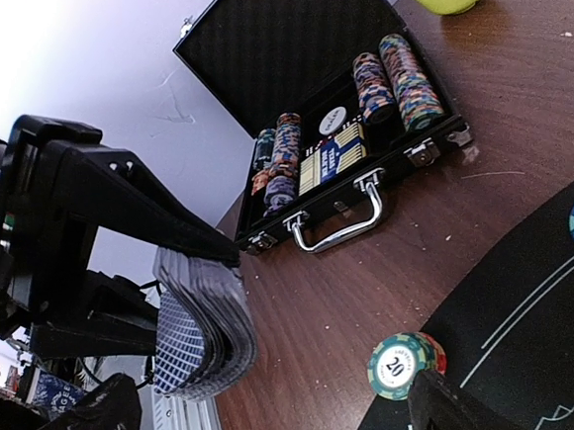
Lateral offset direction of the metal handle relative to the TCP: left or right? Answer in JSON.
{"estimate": "right"}

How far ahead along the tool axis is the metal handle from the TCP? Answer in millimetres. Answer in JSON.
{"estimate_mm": 216}

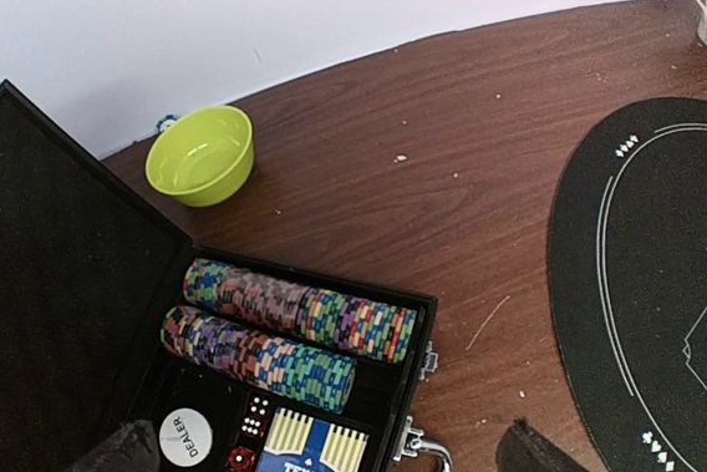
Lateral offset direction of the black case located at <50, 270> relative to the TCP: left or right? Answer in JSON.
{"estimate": "left"}

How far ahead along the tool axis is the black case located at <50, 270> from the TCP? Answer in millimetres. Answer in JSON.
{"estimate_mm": 157}

